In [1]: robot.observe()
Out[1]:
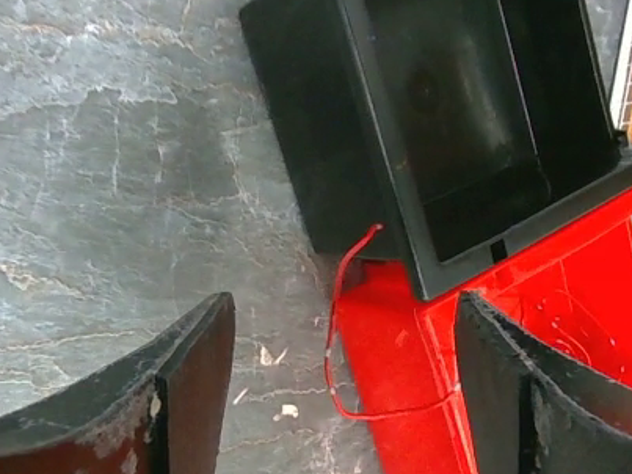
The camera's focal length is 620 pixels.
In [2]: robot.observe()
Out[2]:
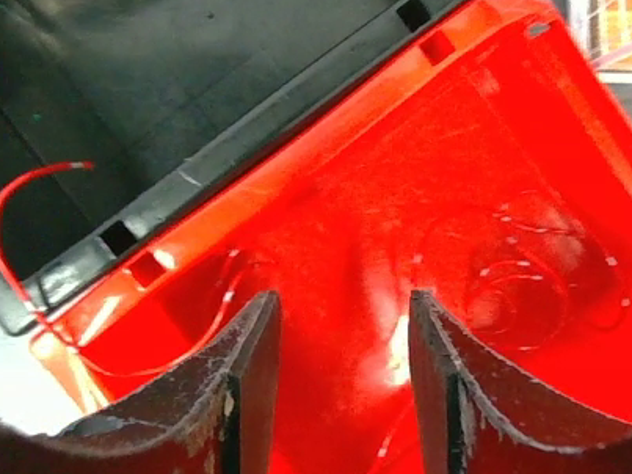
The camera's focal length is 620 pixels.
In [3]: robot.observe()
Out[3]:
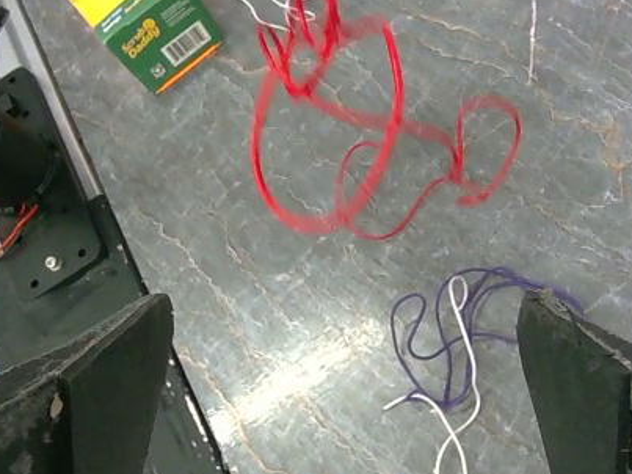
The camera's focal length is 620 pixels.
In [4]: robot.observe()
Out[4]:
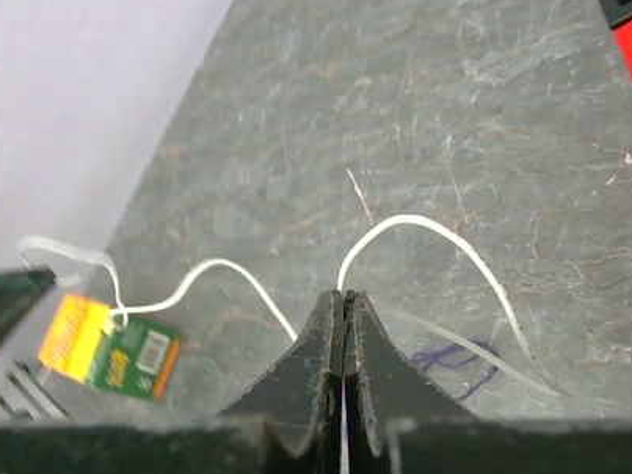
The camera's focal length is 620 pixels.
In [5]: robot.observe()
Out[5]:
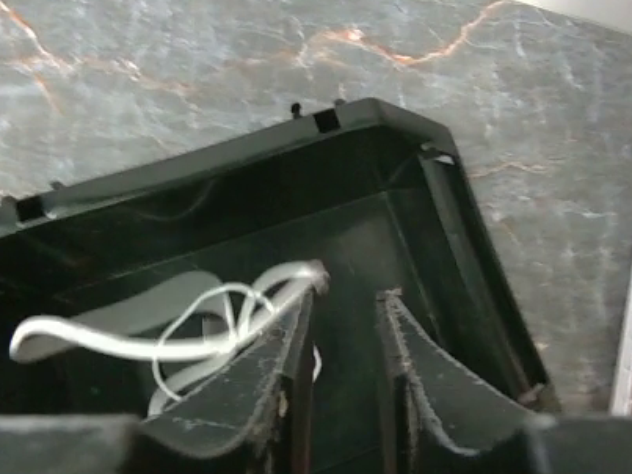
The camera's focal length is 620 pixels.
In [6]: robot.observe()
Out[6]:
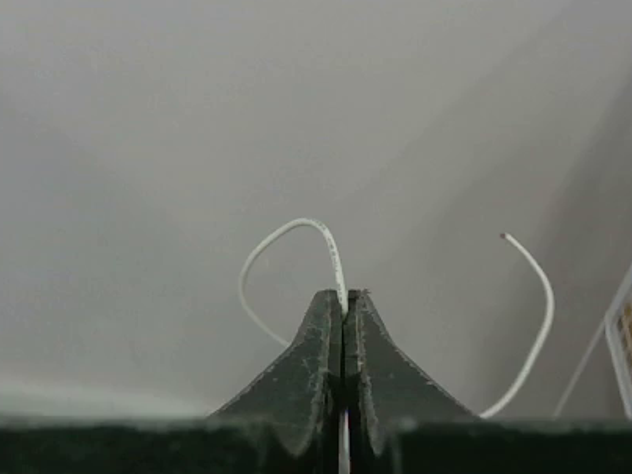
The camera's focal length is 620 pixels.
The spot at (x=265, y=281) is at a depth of 46.3 cm.
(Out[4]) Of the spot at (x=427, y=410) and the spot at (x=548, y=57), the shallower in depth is the spot at (x=427, y=410).
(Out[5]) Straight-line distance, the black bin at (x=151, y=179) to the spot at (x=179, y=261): 7.3 cm.
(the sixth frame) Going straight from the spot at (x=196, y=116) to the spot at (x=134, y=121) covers 4.1 cm.
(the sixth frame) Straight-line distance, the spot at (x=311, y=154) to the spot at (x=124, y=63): 12.1 cm.
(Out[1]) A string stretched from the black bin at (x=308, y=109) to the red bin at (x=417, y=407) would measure 11.2 cm.
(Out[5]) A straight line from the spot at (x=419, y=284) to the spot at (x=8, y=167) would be 17.7 cm long.
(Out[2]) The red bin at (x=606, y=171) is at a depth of 18.8 cm.
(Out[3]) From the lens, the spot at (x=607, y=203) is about 35.6 cm away.
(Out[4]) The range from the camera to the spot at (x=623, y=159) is 38.3 cm.
